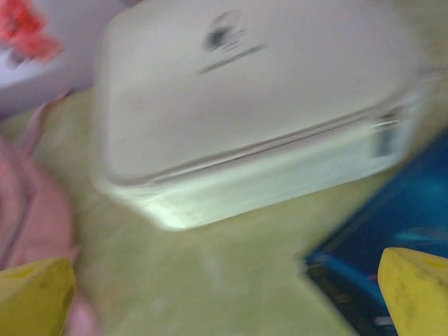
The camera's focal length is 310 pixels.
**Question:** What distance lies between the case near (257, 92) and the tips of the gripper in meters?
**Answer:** 0.155 m

